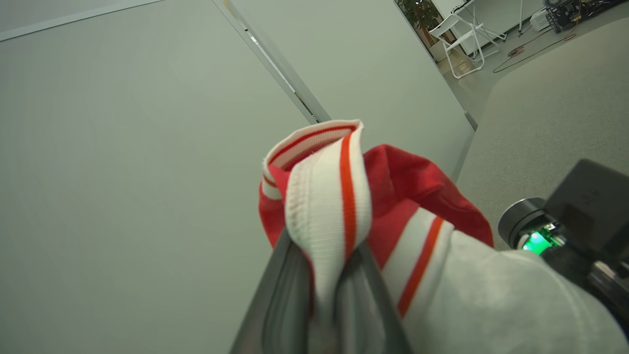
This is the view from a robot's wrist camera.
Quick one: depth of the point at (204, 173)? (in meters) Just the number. 0.538
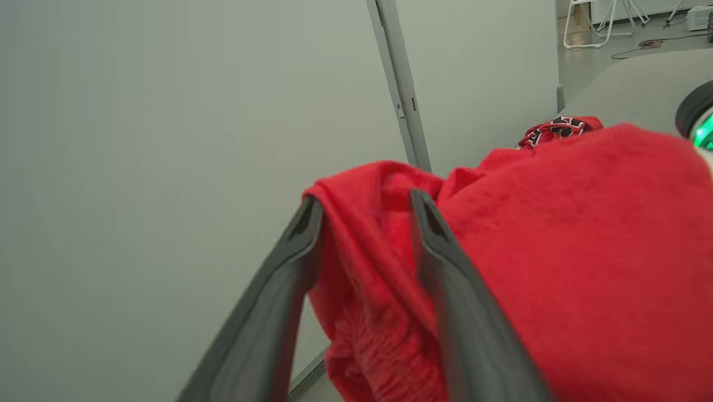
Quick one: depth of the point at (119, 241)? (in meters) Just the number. 0.432
